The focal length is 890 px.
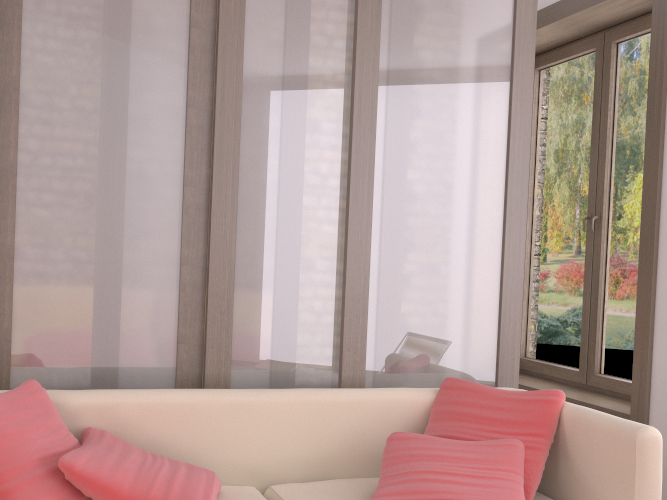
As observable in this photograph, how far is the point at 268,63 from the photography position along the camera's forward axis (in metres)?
3.45

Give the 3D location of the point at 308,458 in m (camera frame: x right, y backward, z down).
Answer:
(-0.09, -3.19, 0.76)

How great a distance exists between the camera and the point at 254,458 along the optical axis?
10.2ft

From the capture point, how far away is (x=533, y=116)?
638 cm

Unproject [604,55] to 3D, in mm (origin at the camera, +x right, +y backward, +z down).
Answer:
(1695, -5617, -1215)

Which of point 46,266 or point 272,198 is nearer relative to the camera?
point 46,266

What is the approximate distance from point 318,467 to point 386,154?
126 cm

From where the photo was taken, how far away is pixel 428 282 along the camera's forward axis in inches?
143

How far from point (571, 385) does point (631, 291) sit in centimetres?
85

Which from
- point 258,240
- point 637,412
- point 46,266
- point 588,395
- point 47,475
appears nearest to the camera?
point 47,475

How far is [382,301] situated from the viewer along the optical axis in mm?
3559

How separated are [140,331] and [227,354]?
34 centimetres

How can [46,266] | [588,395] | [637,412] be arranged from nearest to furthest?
[46,266] → [637,412] → [588,395]

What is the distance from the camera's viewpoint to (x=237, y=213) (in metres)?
3.42

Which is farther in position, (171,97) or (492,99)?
(492,99)

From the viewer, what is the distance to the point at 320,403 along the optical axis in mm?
3201

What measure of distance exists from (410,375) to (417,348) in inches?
4.5

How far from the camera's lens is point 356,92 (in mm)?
3506

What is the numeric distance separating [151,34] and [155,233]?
744 millimetres

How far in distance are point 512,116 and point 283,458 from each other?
1.70 metres

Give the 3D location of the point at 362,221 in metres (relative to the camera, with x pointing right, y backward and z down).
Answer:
(0.11, -3.52, -0.11)

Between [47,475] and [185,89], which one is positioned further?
[185,89]

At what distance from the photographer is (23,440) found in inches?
100
